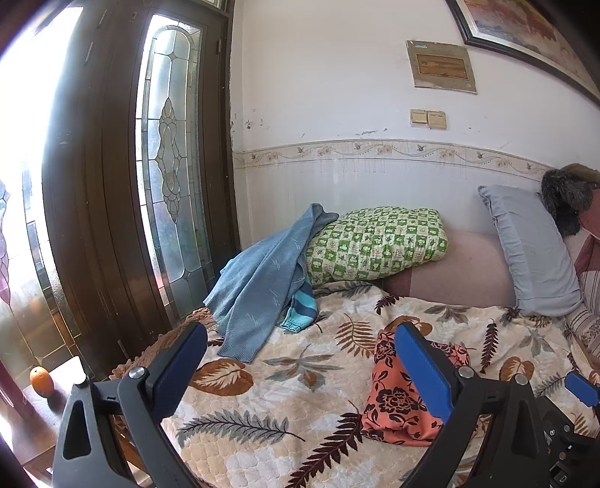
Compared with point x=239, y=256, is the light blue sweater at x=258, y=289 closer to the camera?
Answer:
yes
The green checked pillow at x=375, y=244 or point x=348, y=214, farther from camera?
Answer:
point x=348, y=214
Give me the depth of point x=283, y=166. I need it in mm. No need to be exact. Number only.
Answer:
1183
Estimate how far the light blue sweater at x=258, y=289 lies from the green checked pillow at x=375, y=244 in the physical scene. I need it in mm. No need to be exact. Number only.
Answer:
405
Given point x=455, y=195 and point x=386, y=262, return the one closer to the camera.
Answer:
point x=386, y=262
